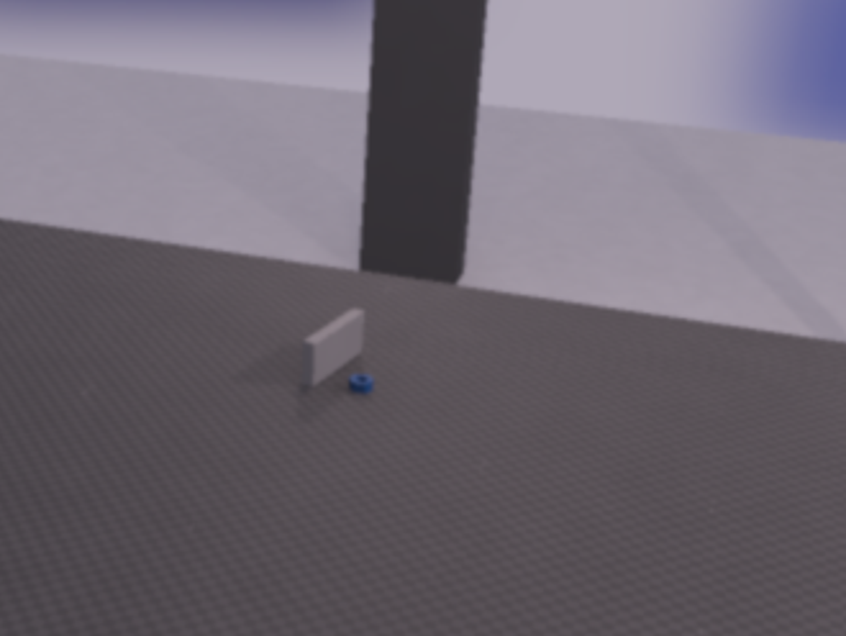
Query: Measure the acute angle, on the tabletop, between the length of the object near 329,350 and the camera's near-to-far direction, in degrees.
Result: About 23°
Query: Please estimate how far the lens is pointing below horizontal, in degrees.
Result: About 21°
